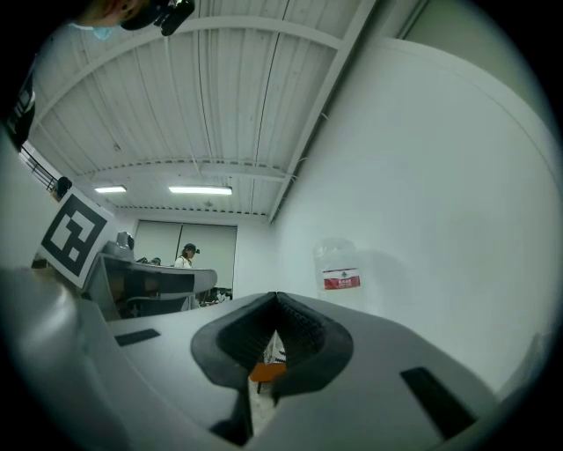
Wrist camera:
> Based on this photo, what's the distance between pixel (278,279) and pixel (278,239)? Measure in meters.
0.935
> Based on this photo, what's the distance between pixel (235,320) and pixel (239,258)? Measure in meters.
3.515
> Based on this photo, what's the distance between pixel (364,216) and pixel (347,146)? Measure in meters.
0.614
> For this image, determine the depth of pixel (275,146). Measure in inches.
70.4
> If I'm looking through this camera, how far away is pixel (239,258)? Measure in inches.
131.4
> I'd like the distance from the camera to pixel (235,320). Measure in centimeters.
6.2
